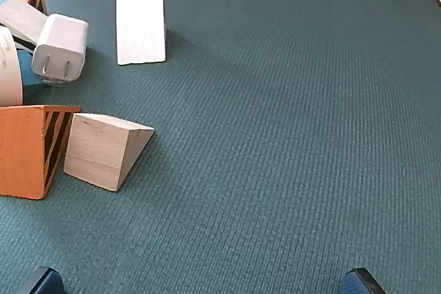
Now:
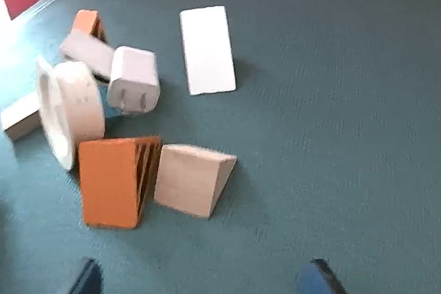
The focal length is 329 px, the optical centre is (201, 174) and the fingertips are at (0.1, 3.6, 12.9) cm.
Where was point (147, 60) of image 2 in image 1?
[78, 28]
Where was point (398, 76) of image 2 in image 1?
[344, 59]
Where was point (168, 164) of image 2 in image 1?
[78, 132]
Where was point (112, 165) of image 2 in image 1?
[21, 132]
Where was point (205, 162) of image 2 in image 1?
[115, 131]
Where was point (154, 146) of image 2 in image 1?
[68, 114]
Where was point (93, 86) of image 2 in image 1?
[13, 50]
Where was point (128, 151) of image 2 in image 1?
[37, 118]
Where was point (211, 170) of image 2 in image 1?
[120, 139]
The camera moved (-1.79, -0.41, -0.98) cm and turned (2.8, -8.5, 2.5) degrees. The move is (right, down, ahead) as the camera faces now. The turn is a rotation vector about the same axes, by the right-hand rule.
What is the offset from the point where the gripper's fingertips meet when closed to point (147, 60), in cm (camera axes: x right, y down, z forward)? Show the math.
Same point in image 1: (78, 28)
Lens distortion: too large to triangulate
Estimated depth ≈ 20.0 cm
Right of the camera ≈ -3.4 cm
Down from the camera ≈ -7.3 cm
From the fingertips = (right, down, depth) - fingertips = (-3.4, -7.3, 20.0) - (0.1, 3.6, 12.9) = (-3.5, -10.9, 7.1) cm
Would the fingertips close on that exact spot? no
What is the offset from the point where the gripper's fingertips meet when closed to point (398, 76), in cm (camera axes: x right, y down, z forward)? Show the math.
Same point in image 1: (344, 59)
Lens distortion: too large to triangulate
Estimated depth ≈ 19.4 cm
Right of the camera ≈ 13.9 cm
Down from the camera ≈ -6.9 cm
From the fingertips = (right, down, depth) - fingertips = (13.9, -6.9, 19.4) - (0.1, 3.6, 12.9) = (13.8, -10.5, 6.5) cm
Would the fingertips close on that exact spot? no
